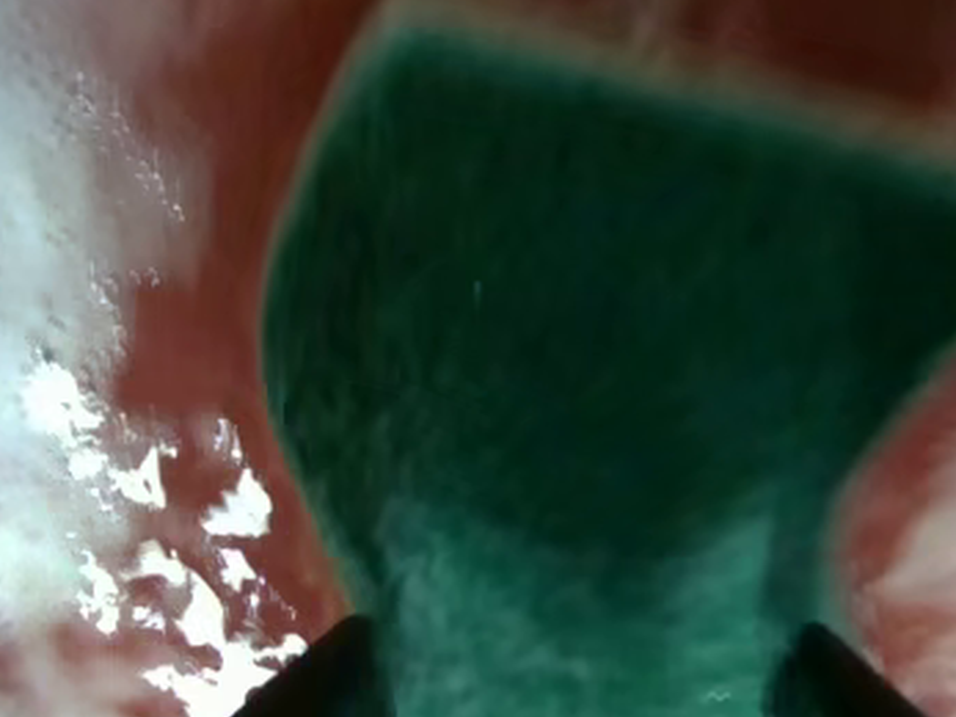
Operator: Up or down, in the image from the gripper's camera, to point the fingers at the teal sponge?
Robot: up
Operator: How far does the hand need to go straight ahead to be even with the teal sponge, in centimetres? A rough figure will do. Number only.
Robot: 2
